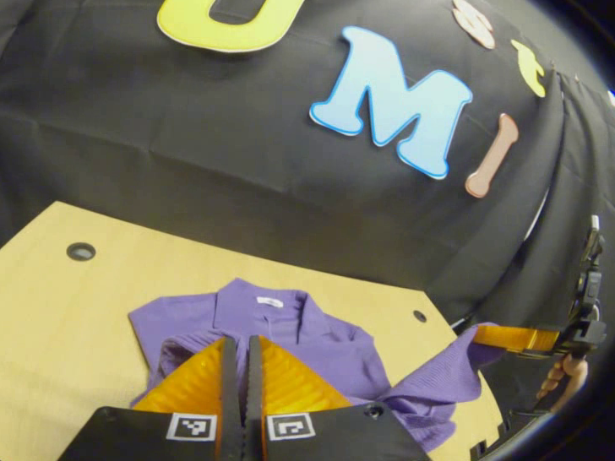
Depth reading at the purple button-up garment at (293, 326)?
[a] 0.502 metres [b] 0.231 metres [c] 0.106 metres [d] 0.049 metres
[a]

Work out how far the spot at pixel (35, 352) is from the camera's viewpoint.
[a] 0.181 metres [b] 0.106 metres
[a]

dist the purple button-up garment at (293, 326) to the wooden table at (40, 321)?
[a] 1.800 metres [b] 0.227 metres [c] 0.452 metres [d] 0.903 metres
[c]

